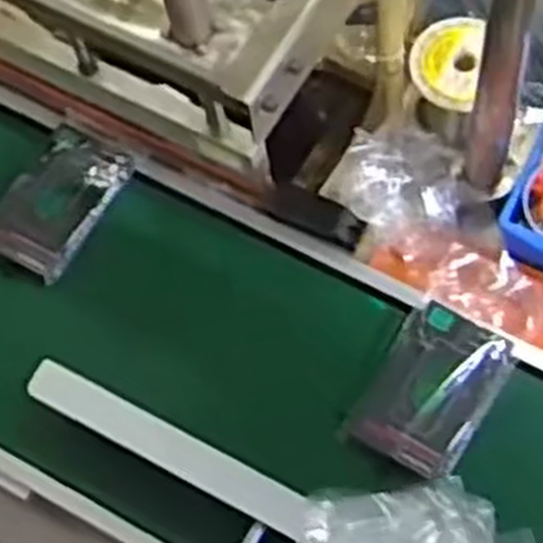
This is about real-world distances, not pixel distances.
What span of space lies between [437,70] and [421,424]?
1.097 ft

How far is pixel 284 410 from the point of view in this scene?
2.640 feet

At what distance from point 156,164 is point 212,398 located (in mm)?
216

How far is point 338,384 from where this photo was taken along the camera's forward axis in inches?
31.53

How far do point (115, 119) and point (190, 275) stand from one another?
6.22 inches

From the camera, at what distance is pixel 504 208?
0.886 meters

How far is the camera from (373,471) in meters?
0.742

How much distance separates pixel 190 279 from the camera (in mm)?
860

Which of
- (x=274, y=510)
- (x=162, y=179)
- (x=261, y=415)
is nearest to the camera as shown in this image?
(x=274, y=510)

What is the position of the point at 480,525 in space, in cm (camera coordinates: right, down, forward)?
(10.6, 12.8, 49.7)

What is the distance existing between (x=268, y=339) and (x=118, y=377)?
129 millimetres

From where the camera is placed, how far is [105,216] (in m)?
0.879

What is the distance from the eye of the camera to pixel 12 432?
0.811m

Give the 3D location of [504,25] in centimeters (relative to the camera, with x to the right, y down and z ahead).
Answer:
(17.1, -17.9, 74.0)

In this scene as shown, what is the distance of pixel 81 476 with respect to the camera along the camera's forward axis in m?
0.786

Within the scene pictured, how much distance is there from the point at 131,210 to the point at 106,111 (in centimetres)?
9.4

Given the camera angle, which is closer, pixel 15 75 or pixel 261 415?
pixel 261 415

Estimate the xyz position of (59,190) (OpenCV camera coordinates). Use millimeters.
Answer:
(-182, -69, 891)

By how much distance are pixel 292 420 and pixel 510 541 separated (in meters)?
0.321

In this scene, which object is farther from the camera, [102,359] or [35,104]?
[35,104]

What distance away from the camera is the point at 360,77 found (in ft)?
3.111

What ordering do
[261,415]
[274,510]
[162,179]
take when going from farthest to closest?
[162,179] > [261,415] > [274,510]
